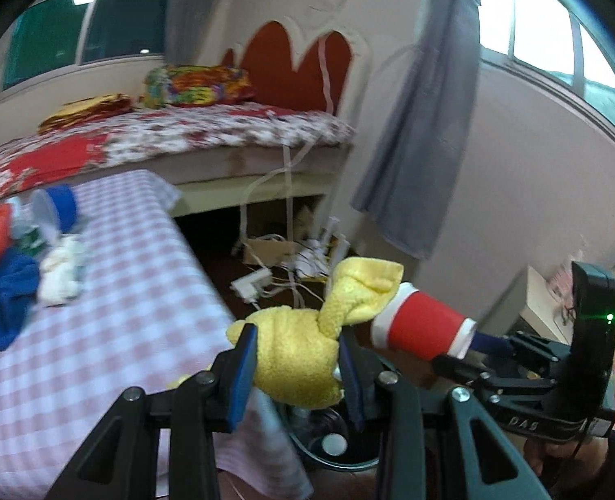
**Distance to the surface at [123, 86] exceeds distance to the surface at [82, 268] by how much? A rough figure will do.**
about 1.05 m

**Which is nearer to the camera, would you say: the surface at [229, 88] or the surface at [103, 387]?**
the surface at [103, 387]

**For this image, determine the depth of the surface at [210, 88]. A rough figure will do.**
about 1.09 m

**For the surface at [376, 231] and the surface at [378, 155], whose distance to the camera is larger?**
the surface at [376, 231]

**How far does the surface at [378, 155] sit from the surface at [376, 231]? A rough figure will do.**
about 0.34 m

